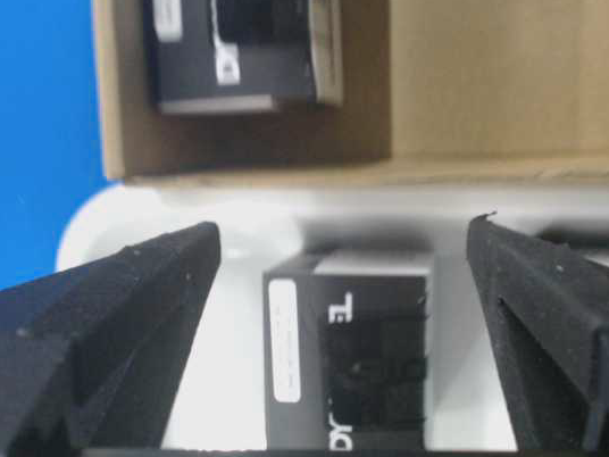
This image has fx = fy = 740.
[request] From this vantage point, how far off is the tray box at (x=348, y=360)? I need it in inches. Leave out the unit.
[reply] 8.1
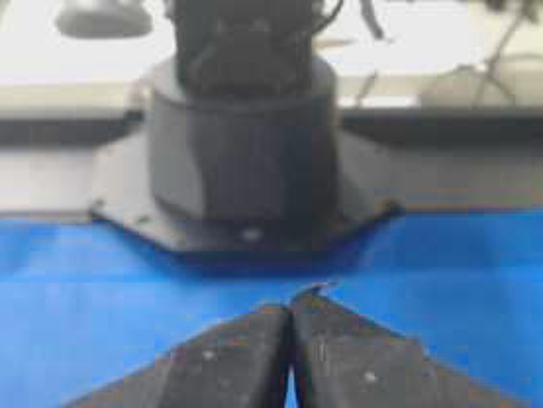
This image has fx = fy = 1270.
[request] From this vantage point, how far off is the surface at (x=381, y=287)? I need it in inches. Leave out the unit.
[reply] 29.2
